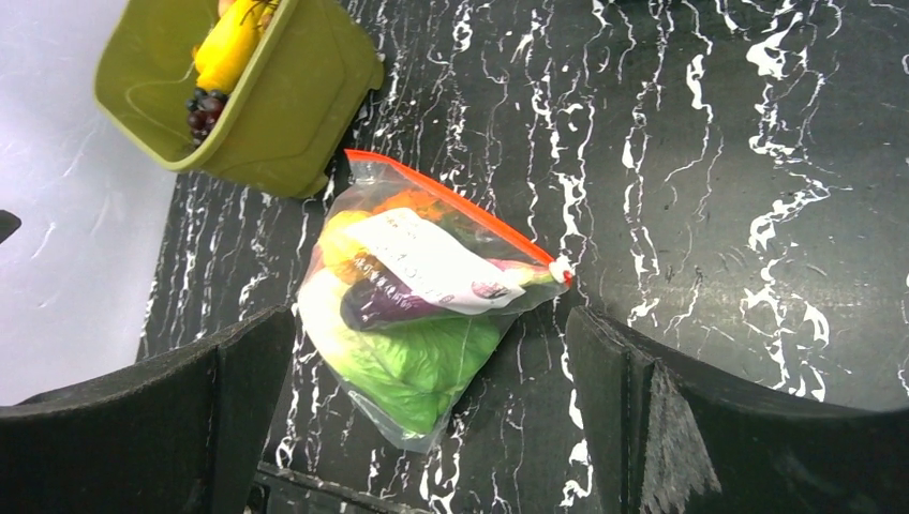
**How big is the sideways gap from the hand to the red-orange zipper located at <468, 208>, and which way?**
1 inch right

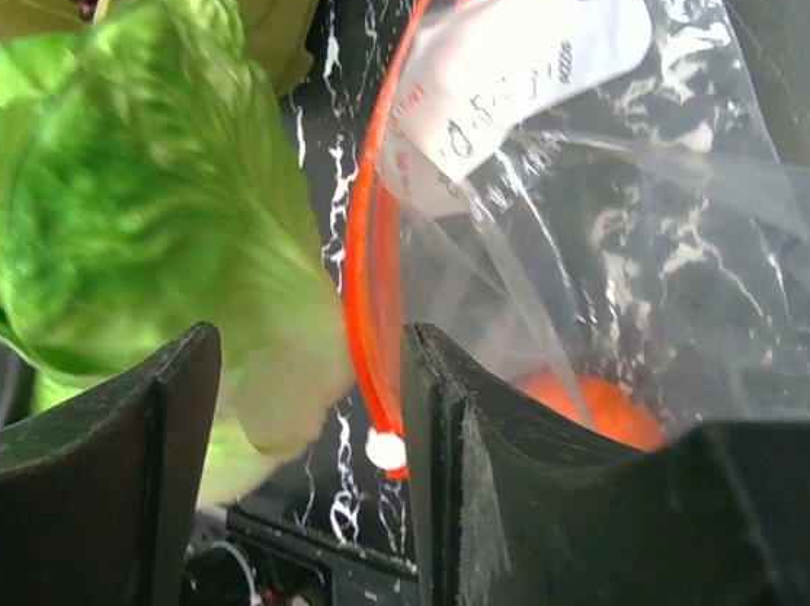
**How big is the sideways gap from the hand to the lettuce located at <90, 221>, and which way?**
2 inches left

